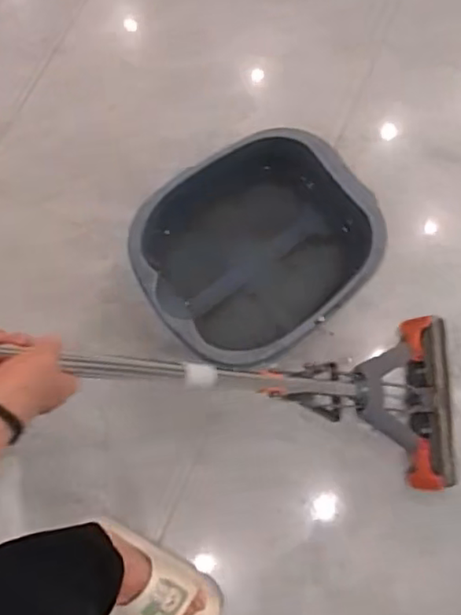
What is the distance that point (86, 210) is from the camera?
1.125m

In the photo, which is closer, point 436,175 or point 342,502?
point 342,502

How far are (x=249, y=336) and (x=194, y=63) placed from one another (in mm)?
559

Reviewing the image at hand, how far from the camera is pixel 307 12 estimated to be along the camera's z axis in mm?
1184

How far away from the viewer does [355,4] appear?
3.892ft

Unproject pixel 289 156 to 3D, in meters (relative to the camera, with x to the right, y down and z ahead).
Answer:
(0.097, -0.248, 0.967)

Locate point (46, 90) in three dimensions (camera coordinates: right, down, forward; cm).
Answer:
(-36.4, -43.7, 120.2)

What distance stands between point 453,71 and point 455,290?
45.4cm

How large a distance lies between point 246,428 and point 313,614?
29.7 cm

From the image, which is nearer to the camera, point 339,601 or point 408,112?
point 339,601

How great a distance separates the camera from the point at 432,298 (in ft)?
3.541

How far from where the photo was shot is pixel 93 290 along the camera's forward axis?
3.593 ft

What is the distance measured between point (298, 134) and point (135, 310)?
1.351 feet

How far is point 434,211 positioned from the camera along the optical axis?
1122mm

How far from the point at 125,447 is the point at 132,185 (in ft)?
1.521

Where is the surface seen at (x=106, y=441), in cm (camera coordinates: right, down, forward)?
(-20.1, 21.3, 104.4)

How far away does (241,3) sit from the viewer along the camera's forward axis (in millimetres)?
1201

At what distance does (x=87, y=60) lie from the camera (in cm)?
120.5

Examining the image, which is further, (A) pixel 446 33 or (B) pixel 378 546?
(A) pixel 446 33

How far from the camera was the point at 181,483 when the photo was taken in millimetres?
1050

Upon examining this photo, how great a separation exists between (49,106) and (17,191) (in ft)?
0.647
